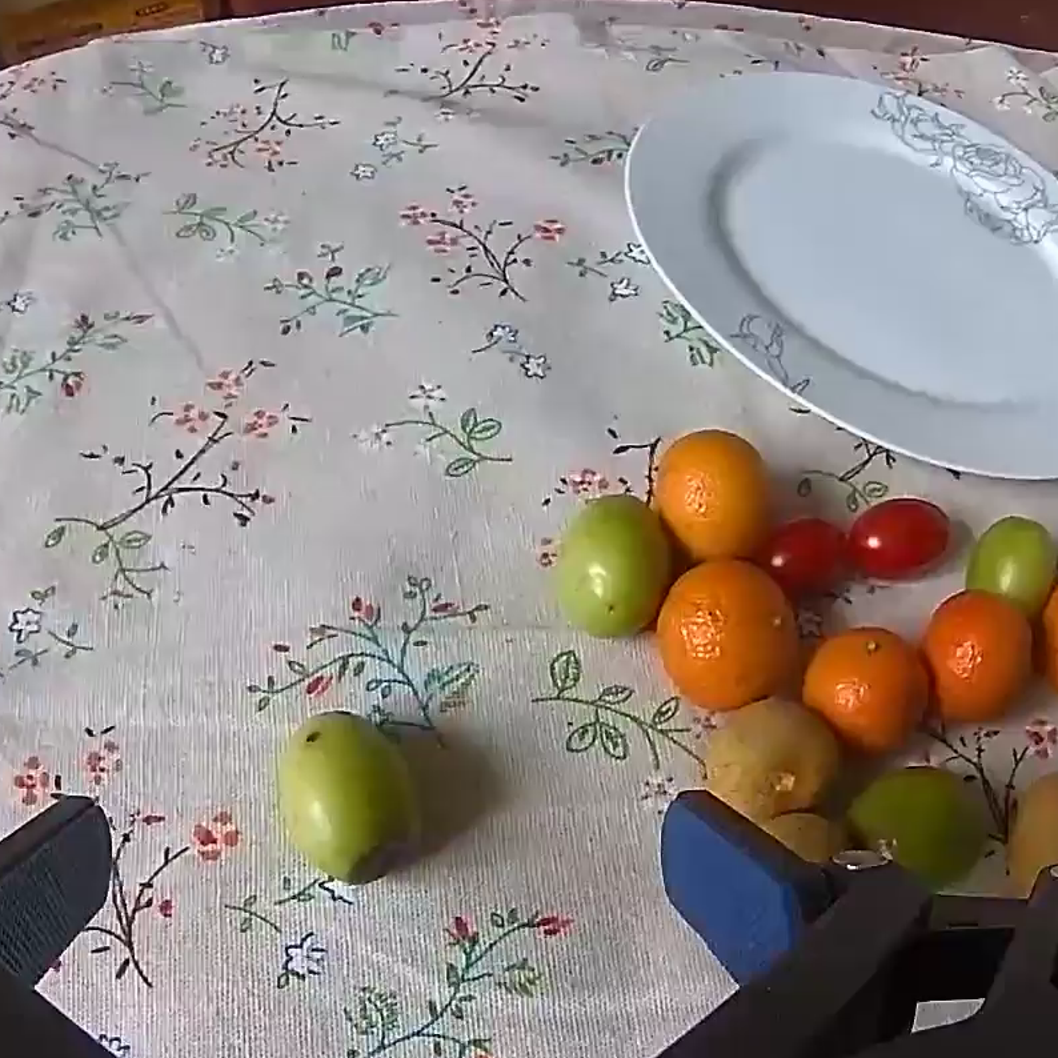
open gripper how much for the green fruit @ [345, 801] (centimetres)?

2.7 cm

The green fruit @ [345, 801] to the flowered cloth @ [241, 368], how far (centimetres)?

14.5 cm

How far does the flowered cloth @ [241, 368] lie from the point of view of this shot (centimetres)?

28.7 cm

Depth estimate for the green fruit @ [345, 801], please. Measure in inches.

7.6 in

